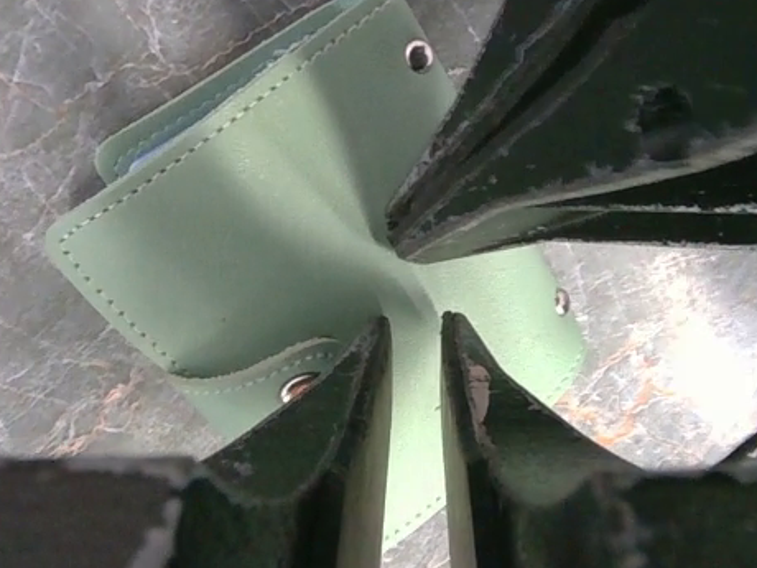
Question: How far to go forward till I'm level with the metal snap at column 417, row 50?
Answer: 42 mm

